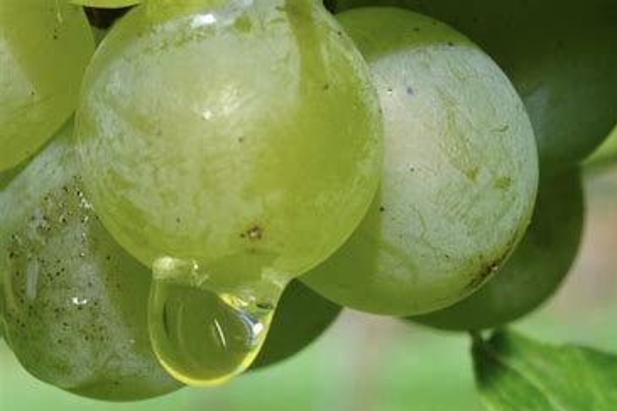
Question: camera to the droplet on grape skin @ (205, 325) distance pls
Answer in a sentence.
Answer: The distance from the camera to the droplet on grape skin @ (205, 325) is 105 mm.

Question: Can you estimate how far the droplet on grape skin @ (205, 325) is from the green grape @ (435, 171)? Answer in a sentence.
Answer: The estimated distance from the droplet on grape skin @ (205, 325) to the green grape @ (435, 171) is 14 mm.

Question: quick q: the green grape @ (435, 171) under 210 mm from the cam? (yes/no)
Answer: yes

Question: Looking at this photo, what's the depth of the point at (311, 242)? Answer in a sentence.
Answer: The camera's distance to the point at (311, 242) comes out to 103 mm.

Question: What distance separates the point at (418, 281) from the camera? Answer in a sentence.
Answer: The distance from the camera to the point at (418, 281) is 112 mm.

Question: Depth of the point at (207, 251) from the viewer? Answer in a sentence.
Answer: The z-distance from the camera to the point at (207, 251) is 101 mm.

